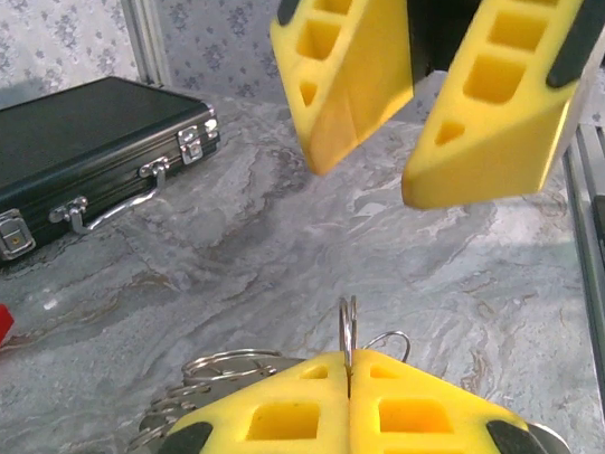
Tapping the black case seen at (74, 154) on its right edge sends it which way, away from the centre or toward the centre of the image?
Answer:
away from the centre
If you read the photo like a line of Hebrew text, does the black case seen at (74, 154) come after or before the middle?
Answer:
after
